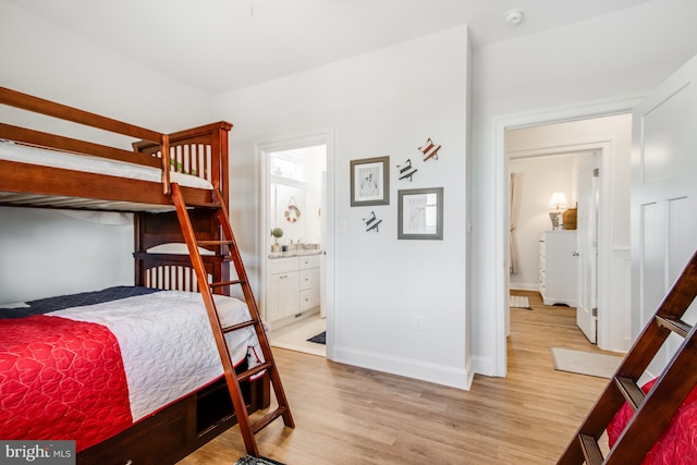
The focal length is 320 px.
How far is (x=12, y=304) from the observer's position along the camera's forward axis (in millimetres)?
2111

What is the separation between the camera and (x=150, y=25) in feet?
8.01

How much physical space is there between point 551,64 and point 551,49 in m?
0.11

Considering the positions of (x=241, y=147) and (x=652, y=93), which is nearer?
(x=652, y=93)

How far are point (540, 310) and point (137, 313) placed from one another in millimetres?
4940

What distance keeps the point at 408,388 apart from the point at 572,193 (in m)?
5.18

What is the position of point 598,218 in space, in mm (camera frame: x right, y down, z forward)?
(2544, -144, 3207)

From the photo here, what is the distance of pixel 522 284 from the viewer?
6.10m

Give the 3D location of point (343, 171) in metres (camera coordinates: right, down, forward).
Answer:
(-0.04, -0.55, 2.84)

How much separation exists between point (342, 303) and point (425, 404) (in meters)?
1.07

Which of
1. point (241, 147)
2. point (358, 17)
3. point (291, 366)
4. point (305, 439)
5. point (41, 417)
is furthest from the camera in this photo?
point (241, 147)

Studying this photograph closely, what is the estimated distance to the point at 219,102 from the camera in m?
3.62

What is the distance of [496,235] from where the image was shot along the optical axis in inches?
100

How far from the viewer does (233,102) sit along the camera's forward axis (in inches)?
138

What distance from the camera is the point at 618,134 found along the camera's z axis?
3.02 meters

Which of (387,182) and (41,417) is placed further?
(387,182)

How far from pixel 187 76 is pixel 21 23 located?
1.20m

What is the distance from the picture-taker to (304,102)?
306cm

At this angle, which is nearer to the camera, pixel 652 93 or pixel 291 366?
pixel 652 93

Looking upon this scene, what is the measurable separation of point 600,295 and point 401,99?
8.85 ft

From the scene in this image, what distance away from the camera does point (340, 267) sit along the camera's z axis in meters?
2.86

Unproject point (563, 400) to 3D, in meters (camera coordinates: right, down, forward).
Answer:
(1.48, 1.16, 2.17)

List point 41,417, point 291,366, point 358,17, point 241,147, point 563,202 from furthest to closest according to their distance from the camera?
1. point 563,202
2. point 241,147
3. point 291,366
4. point 358,17
5. point 41,417
